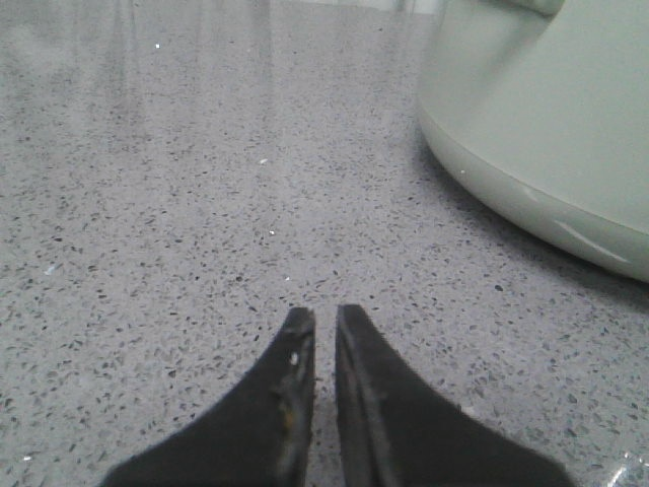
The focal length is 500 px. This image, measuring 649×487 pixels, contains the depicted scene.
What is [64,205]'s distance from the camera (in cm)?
22.2

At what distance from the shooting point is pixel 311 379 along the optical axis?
0.081 meters

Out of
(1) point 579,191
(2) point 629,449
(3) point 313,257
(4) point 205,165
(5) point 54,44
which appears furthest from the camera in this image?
(5) point 54,44

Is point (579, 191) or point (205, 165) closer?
point (579, 191)

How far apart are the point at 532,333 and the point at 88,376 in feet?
0.498

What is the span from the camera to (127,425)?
14.1cm

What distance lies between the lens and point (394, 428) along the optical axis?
6.7 centimetres

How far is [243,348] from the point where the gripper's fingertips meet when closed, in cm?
5.8

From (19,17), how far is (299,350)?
478 mm

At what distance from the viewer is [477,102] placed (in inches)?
8.23

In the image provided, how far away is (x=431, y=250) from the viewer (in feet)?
0.726

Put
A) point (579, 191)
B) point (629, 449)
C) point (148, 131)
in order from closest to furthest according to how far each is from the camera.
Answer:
point (629, 449)
point (579, 191)
point (148, 131)

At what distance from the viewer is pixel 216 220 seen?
0.733ft

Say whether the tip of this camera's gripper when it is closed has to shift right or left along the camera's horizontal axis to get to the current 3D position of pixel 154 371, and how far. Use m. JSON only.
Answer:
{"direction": "left", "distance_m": 0.053}

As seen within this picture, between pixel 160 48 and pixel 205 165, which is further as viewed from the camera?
pixel 160 48

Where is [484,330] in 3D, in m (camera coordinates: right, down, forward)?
(0.058, 0.039, 0.185)

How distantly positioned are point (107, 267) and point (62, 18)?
1.169 ft

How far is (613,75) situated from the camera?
0.164m

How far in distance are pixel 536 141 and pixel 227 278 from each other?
0.421ft

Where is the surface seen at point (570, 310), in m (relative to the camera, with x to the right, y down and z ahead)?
(0.096, 0.034, 0.198)

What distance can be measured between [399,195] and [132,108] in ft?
0.574

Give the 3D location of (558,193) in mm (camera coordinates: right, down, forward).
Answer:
(87, -11, 188)

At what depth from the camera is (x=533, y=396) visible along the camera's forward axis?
16.3 cm

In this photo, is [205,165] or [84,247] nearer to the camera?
[84,247]

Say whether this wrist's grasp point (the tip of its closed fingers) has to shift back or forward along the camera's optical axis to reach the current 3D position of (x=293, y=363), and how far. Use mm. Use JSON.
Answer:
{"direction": "back", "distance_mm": 30}

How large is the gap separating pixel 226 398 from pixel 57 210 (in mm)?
180

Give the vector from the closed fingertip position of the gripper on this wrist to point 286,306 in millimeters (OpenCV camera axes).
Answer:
(-14, -2, 68)
